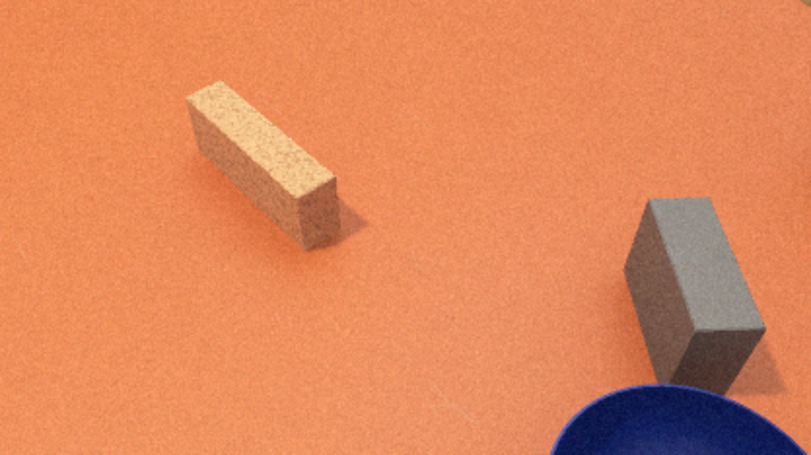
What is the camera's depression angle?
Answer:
47 degrees
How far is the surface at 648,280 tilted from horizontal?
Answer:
90 degrees
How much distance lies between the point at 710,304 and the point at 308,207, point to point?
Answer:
8 inches
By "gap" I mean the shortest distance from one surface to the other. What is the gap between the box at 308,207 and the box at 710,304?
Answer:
6 inches
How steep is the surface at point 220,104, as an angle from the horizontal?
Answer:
0 degrees
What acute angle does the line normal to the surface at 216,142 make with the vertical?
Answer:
89 degrees
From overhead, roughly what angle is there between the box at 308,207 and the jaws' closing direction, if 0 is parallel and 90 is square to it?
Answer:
50 degrees
